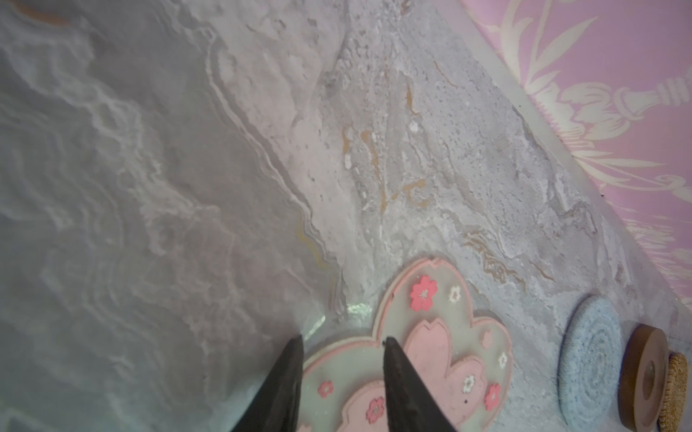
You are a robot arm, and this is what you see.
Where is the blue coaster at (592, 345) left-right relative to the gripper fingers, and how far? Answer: Right by 0.215 m.
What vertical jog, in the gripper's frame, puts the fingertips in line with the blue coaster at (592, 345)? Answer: Down by 0.101 m.
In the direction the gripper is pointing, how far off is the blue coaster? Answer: Around 0.073 m.
